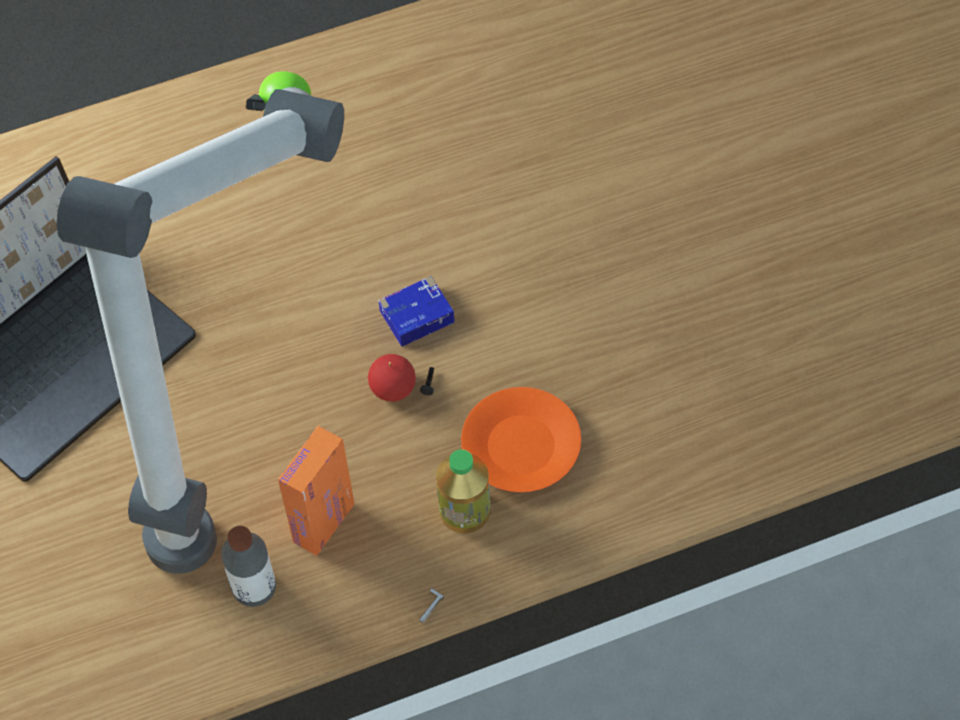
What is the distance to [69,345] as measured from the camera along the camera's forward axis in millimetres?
2863

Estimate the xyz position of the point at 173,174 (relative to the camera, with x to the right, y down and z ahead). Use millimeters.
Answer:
(-331, -201, 2220)

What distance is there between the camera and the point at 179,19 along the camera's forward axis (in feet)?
13.091

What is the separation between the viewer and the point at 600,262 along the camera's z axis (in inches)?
115.15

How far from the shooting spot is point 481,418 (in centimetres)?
278.3

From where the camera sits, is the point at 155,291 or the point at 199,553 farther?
the point at 155,291

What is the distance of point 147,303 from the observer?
7.495ft

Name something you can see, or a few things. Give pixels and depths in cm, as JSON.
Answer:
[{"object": "box", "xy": [416, 311], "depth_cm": 285.5}, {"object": "laptop", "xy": [54, 331], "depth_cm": 287.6}]

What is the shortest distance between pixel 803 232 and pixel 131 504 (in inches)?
40.78

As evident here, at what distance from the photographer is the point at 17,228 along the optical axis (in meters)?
2.803

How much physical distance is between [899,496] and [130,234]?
1.689m

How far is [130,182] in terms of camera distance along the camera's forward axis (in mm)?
2186

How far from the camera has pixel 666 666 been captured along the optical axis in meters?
2.118

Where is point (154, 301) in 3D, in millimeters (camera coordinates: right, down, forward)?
(-460, -83, 2898)

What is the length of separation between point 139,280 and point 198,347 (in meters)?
0.634

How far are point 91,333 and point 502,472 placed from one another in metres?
0.617
